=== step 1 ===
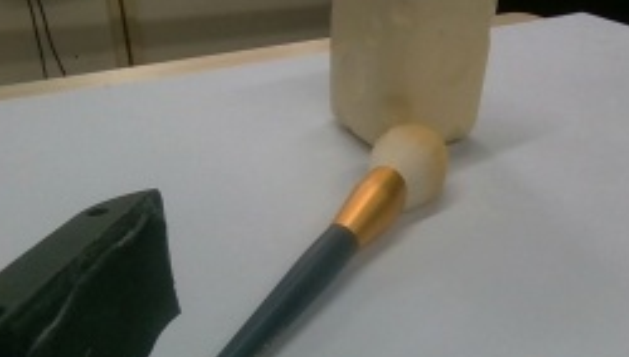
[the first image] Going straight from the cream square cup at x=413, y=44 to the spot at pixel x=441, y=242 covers 11.1 centimeters.
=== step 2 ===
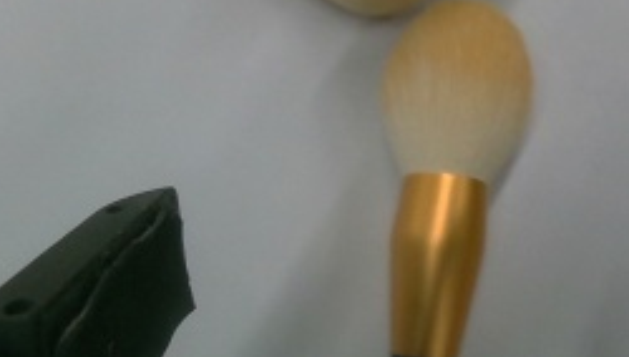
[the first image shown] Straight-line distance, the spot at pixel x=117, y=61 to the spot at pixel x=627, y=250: 146.2 centimeters.
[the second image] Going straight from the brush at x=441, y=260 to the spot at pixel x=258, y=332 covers 5.7 centimeters.
